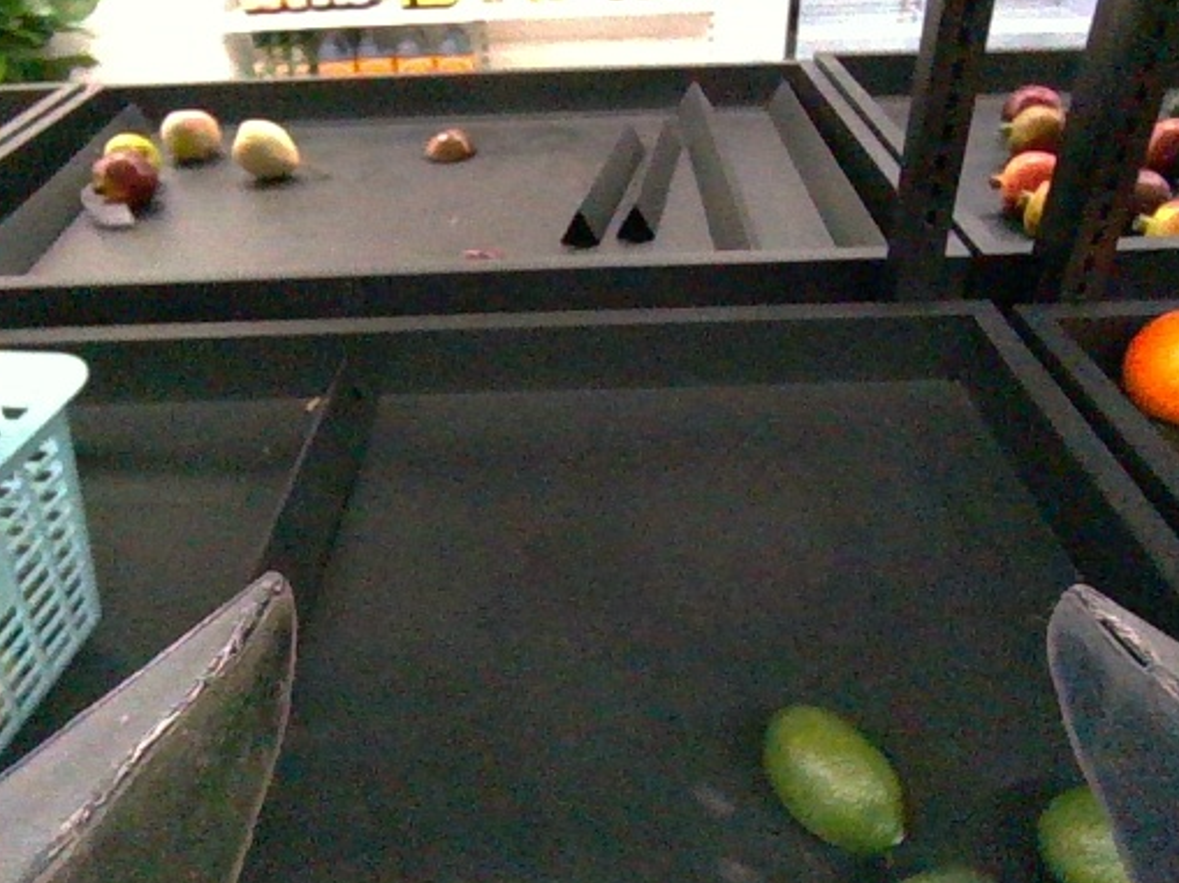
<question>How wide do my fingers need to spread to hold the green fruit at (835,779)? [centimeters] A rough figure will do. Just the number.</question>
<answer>5</answer>
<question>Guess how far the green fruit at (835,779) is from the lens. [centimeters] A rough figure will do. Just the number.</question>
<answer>48</answer>
